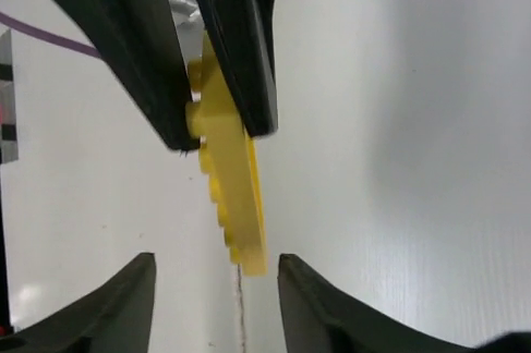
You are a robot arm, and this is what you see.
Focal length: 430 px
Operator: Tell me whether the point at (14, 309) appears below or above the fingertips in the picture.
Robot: The point at (14, 309) appears below the fingertips in the picture.
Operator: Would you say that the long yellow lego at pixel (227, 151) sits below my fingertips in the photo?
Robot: No.
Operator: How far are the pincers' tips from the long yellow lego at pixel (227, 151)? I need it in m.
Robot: Close to 0.053 m.
